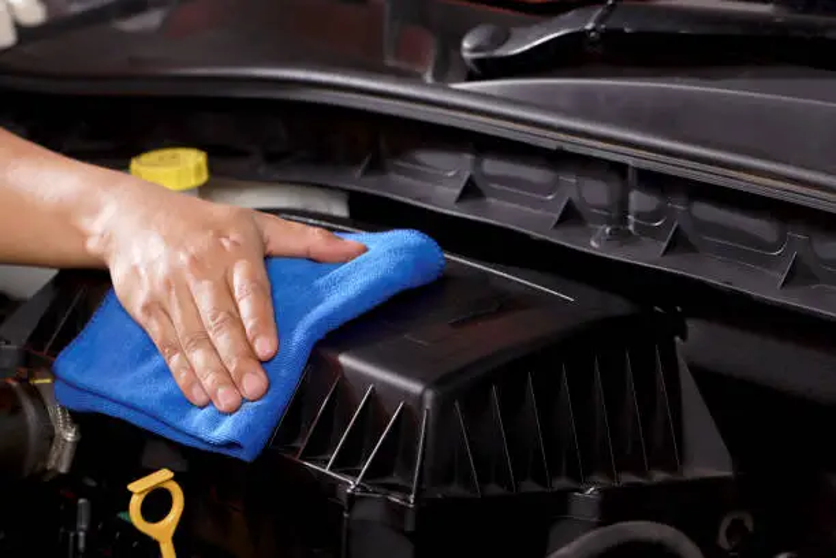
Input: Can you estimate how long the blue microfiber cloth at <299, 320> is in metres?
Output: About 0.290 meters
Input: please estimate depth for the blue microfiber cloth at <299, 320>
Give it in metres.
Output: About 1.191 meters
